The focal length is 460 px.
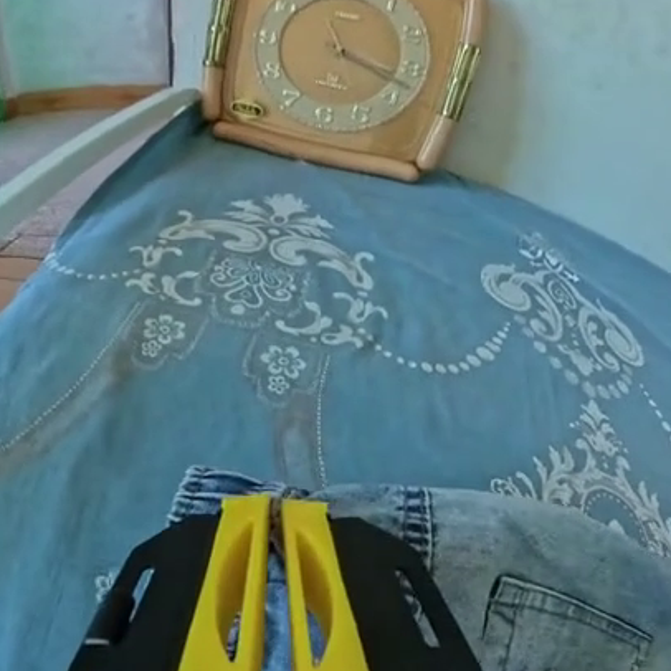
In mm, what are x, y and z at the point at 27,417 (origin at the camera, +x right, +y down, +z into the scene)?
(-299, 59, 390)

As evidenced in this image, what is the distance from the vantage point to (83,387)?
0.428 metres

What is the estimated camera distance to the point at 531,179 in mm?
1032

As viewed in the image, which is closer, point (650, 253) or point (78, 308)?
point (78, 308)

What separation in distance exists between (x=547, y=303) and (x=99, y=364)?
2.160ft

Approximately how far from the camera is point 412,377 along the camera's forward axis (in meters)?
0.536

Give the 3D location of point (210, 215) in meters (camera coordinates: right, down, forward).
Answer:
(-0.183, -0.192, 0.717)

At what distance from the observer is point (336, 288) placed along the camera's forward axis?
63.2cm

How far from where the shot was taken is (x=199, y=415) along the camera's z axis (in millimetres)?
432

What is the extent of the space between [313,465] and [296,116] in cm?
76.8

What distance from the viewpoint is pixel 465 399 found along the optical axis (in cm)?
53.2

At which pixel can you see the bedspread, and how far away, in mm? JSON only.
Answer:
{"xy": [334, 339], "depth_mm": 555}

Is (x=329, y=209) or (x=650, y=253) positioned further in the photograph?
(x=650, y=253)

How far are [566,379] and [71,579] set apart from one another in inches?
24.87

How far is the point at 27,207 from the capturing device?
1.653 ft

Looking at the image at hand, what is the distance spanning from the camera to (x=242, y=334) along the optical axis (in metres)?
0.530

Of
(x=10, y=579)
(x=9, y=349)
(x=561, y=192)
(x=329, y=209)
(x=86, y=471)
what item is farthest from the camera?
(x=561, y=192)

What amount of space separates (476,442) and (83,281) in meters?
0.507
